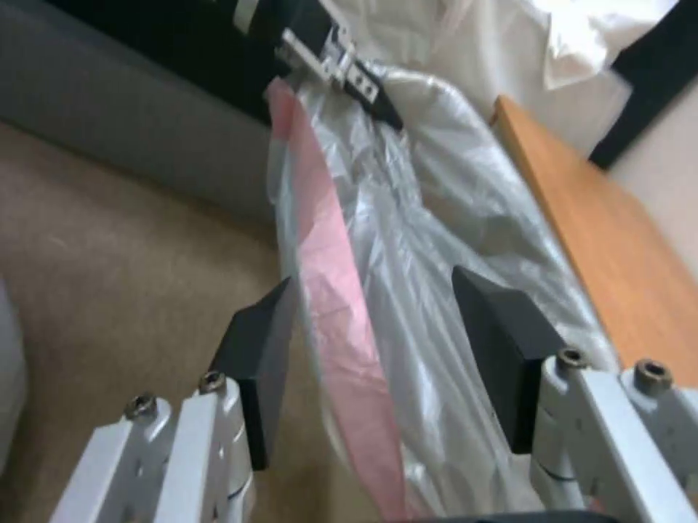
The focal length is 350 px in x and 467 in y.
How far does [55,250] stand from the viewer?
54.4 centimetres

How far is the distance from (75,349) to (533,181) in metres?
0.618

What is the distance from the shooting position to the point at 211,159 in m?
0.678

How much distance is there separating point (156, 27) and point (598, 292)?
65.1 cm

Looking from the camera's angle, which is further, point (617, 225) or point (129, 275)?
point (129, 275)

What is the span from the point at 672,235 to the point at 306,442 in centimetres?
64.7

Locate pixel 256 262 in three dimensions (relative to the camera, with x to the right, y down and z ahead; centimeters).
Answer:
(-18.7, -0.2, 70.9)

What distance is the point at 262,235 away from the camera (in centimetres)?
75.2

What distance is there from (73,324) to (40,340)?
3.8 cm

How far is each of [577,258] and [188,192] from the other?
67.1cm

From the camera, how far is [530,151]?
0.437 m

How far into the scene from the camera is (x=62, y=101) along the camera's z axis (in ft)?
1.949

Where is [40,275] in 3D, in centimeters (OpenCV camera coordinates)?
(-45.6, 1.3, 51.7)

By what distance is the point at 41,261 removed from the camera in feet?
1.728

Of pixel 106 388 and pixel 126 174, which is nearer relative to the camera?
pixel 106 388

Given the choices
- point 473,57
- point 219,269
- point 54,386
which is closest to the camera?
point 54,386

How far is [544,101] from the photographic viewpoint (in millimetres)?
584

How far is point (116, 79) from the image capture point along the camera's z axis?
0.582 metres

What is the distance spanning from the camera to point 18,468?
0.404m

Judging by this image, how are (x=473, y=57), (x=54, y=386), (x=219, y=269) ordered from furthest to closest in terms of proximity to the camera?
(x=219, y=269) → (x=473, y=57) → (x=54, y=386)

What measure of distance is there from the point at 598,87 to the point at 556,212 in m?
0.354

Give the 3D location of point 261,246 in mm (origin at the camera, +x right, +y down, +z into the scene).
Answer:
(-183, -27, 737)
